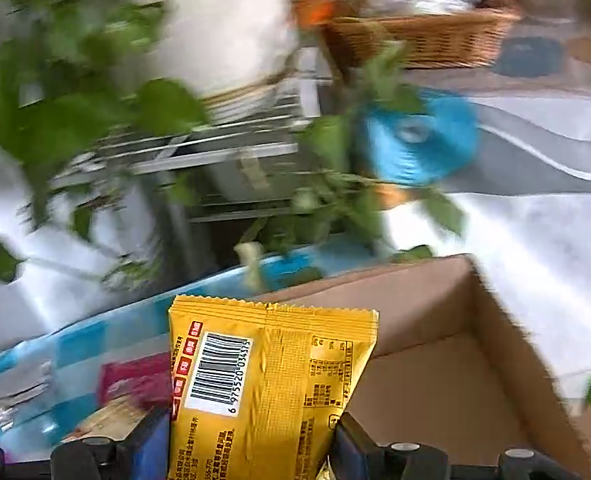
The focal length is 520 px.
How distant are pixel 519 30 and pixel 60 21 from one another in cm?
51.8

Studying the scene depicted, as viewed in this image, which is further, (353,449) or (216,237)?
(216,237)

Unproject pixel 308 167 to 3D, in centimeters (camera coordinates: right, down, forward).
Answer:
(1.1, -6.3, 45.3)

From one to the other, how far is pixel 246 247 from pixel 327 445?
0.325 m

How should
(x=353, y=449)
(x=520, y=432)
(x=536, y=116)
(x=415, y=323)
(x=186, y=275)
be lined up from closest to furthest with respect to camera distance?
(x=353, y=449)
(x=520, y=432)
(x=415, y=323)
(x=536, y=116)
(x=186, y=275)

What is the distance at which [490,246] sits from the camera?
515mm

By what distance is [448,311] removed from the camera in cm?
37.2

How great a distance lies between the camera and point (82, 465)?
78mm

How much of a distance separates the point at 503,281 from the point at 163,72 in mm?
398

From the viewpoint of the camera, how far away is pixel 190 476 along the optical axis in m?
0.119

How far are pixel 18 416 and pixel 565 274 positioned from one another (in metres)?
0.565

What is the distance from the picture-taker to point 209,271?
80.3 cm

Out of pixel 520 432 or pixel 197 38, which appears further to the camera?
pixel 197 38

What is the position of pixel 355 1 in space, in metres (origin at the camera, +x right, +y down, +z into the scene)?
(0.064, -0.242, 0.493)

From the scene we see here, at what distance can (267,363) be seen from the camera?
13.1 centimetres

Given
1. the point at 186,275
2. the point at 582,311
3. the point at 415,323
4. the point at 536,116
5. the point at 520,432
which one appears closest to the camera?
the point at 520,432

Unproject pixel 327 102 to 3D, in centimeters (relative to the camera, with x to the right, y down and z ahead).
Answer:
(2.8, -11.8, 44.4)

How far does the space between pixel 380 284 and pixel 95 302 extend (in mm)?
384

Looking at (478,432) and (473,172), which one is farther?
(473,172)

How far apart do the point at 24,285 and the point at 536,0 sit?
711mm

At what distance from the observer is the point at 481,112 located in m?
0.437

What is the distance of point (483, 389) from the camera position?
0.336 m

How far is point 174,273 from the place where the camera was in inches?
30.94
